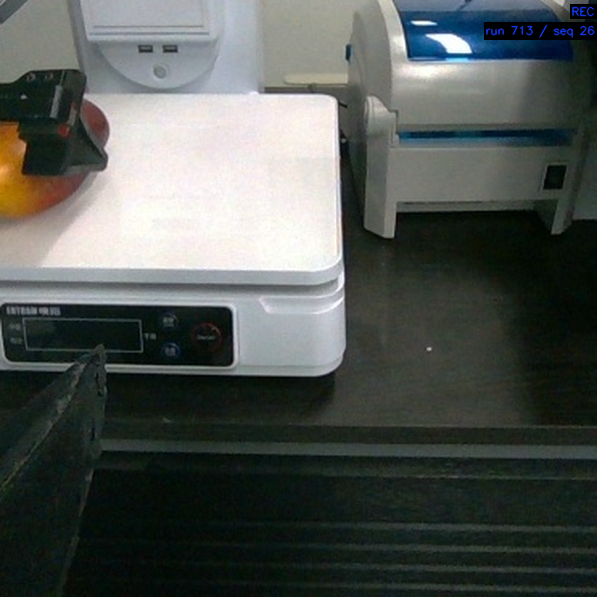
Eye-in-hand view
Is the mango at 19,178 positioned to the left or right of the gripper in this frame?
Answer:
left
